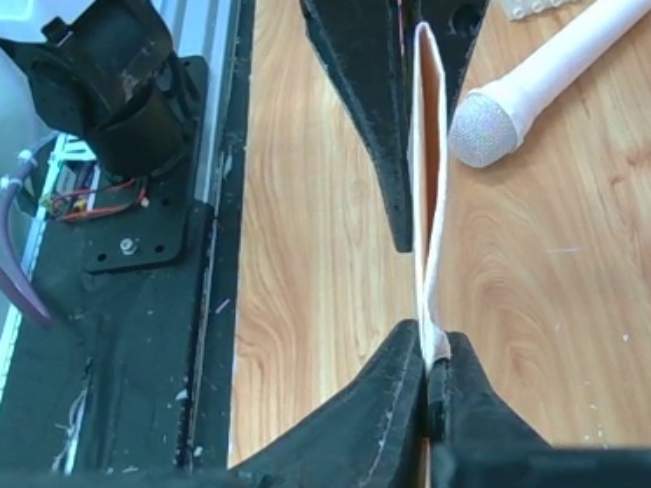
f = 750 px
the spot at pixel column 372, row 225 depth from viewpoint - 51 cm.
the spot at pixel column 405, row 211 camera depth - 22 cm.
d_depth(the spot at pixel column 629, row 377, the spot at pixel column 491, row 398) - 30 cm.
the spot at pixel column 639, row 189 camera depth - 47 cm.
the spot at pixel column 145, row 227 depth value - 55 cm.
